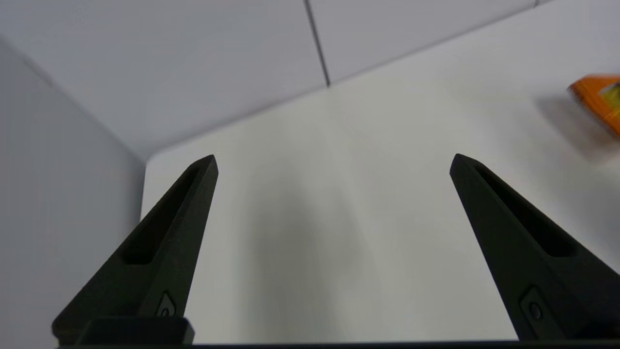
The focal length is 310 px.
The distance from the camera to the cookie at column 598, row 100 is thirty-five centimetres.
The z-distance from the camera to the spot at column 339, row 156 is forty-nine centimetres.
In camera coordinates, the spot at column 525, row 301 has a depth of eight centimetres.
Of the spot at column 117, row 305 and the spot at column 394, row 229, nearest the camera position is the spot at column 117, row 305.
